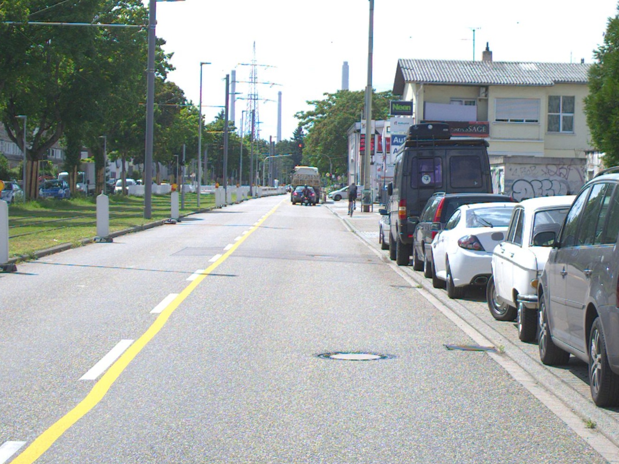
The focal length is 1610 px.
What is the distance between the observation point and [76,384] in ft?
41.0

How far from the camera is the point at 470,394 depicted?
39.7ft

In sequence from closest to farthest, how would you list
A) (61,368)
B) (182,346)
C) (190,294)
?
(61,368) < (182,346) < (190,294)

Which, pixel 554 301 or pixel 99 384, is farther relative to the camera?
pixel 554 301

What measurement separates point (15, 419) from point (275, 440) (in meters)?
1.92

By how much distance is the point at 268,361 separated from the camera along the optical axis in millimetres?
14147

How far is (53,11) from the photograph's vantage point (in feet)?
249

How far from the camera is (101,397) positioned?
11682 millimetres

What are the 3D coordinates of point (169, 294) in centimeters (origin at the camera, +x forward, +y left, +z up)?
(2156, 187, -82)

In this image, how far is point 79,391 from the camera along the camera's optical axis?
39.5 ft

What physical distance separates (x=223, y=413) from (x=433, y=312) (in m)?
9.04

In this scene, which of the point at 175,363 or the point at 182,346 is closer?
the point at 175,363

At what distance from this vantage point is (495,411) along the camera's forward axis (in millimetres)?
11213

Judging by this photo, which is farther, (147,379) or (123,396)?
(147,379)

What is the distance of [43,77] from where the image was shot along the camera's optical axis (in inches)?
2962

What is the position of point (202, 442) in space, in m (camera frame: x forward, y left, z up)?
(9.77, 0.65, -1.26)

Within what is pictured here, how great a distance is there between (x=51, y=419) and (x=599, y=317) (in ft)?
12.7

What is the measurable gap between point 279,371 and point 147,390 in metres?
1.54

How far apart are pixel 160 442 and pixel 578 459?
253cm

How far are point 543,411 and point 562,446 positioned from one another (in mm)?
1528

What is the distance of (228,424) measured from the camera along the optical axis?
34.4 feet

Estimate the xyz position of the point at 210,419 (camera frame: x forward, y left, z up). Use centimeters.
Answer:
(1071, 66, -123)

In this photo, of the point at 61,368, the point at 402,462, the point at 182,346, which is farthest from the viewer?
the point at 182,346
